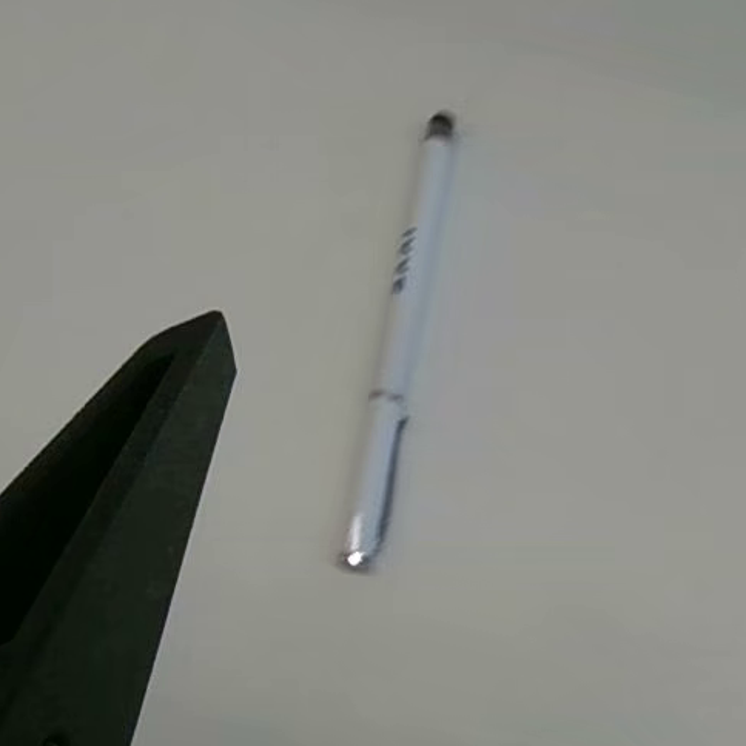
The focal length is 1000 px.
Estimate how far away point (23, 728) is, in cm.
7.5
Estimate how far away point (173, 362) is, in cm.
11.5
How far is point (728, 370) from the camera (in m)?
0.344
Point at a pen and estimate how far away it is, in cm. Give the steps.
Position in the image: (436, 147)
Edge pixels: (359, 570), (441, 113)
Span in the image = sqrt((441 - 359)^2 + (570 - 113)^2) = 464 px
Actual span ≈ 16.8 cm
Distance = focal length * actual span / span in the image = 1000 * 16.8 / 464 = 36.2 cm
